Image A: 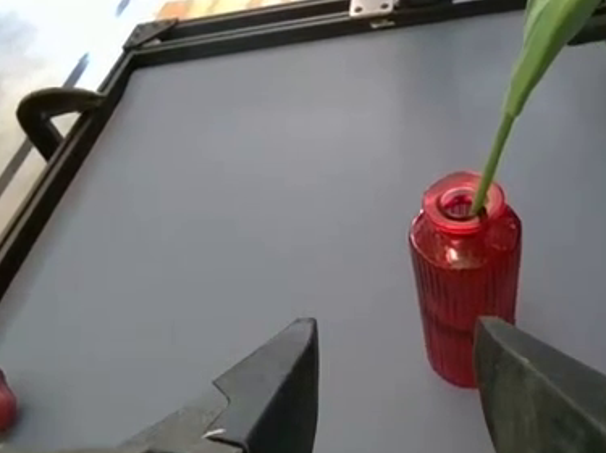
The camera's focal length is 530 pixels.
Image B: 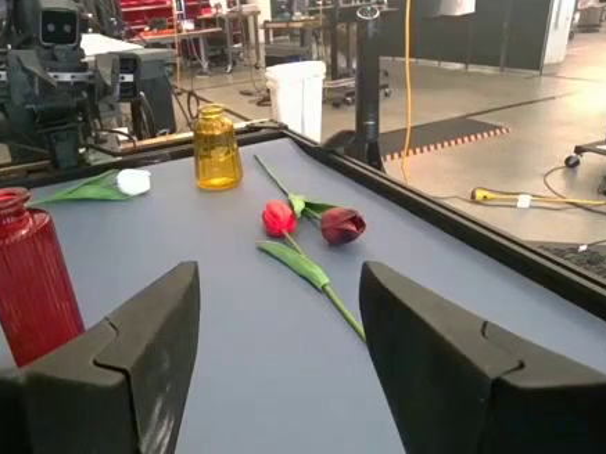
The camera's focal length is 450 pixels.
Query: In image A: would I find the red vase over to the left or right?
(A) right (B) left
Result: (A)
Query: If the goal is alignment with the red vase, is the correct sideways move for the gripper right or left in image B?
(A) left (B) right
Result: (A)
